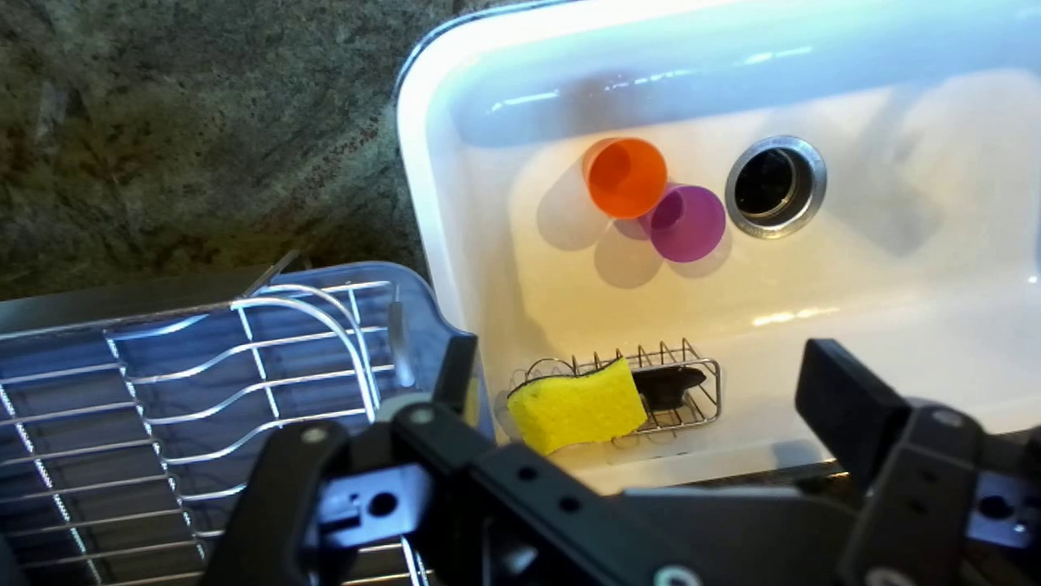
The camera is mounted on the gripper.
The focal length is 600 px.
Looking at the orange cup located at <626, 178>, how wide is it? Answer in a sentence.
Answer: For the orange cup located at <626, 178>, the width is 0.077 m.
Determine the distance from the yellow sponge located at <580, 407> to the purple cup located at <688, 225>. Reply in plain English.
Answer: Straight-line distance, the yellow sponge to the purple cup located at <688, 225>: 0.220 m.
